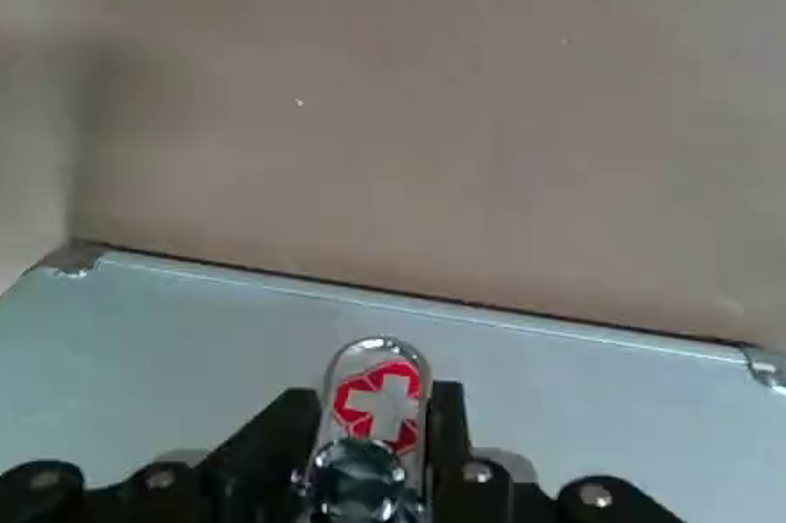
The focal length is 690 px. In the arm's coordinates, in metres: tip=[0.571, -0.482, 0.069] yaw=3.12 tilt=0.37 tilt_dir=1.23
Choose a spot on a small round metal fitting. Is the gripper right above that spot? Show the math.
Small round metal fitting: pixel (359, 483)
Going straight down, the gripper lands at: (371, 417)
Gap right in the picture ≈ 0.003 m
Gap up in the picture ≈ 0.008 m (measured in the arm's xy plane; from this camera angle, the point appears below the landing spot)
Picture right, in the arm's axes = (cos(yaw), sin(yaw)) = (cos(3.12), sin(3.12)) = (-1.000, 0.022)
Picture up, in the arm's axes = (-sin(yaw), cos(yaw)) = (-0.022, -1.000)
Move = gap right · picture right + gap up · picture up = 0.003 · (-1.000, 0.022) + 0.008 · (-0.022, -1.000) = (-0.003, -0.008) m
New position = tip + move = (0.571, -0.482) + (-0.003, -0.008) = (0.568, -0.490) m
Distance to move = √((-0.003)² + (-0.008)²) = 0.009 m
Lined up (within 0.02 m)? 0.009 < 0.02, so yes
